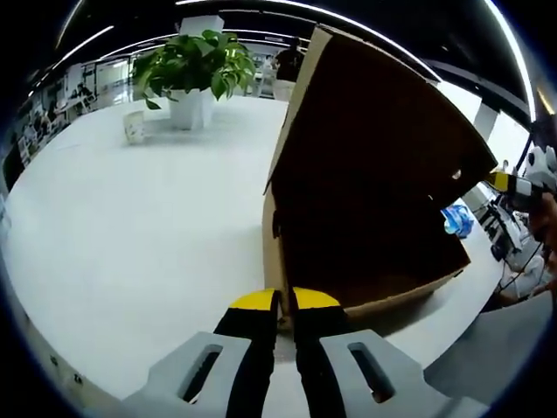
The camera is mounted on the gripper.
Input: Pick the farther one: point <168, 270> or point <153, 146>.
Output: That would be point <153, 146>.
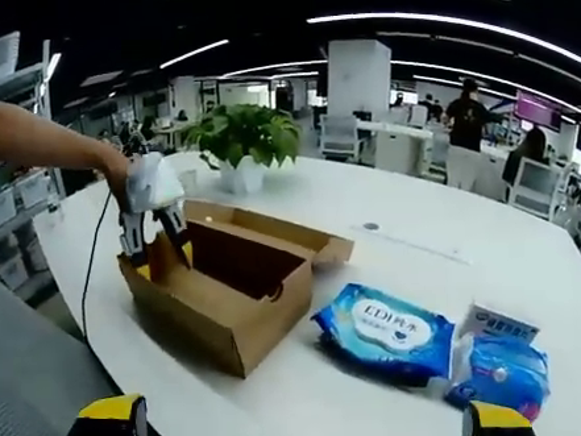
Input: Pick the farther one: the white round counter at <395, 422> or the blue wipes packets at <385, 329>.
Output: That would be the blue wipes packets.
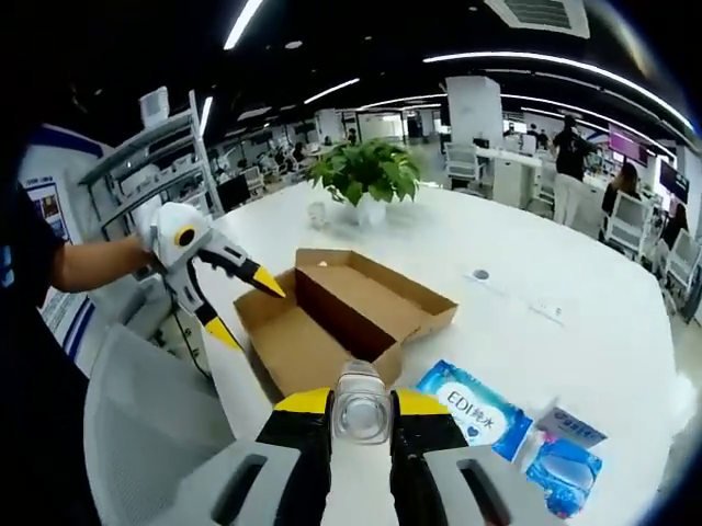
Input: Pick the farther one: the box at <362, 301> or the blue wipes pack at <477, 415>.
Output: That would be the box.
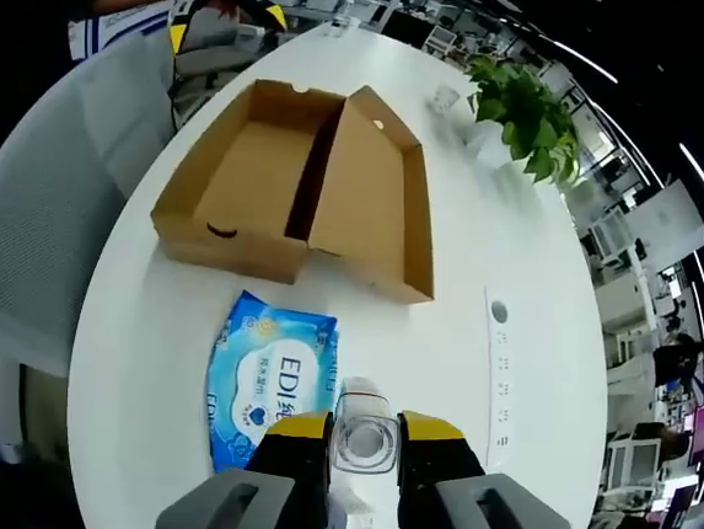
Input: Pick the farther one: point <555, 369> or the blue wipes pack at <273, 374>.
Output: That would be point <555, 369>.
